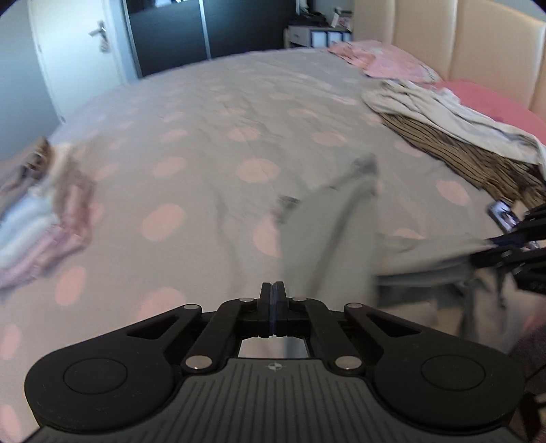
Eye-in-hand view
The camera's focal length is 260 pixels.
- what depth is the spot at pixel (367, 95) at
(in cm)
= 64.6
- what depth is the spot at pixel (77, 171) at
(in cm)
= 39.8
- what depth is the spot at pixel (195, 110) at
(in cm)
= 66.4
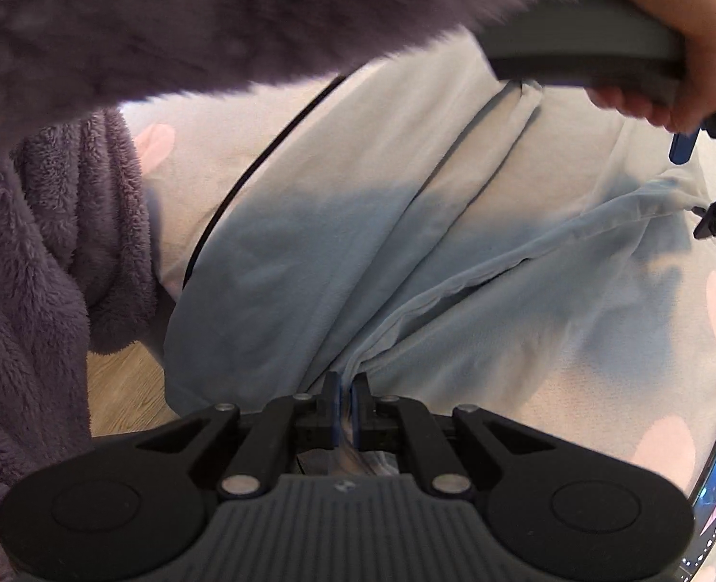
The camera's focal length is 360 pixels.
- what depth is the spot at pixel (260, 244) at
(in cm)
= 24.4
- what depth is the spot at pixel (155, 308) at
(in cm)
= 26.9
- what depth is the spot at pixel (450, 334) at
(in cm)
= 19.0
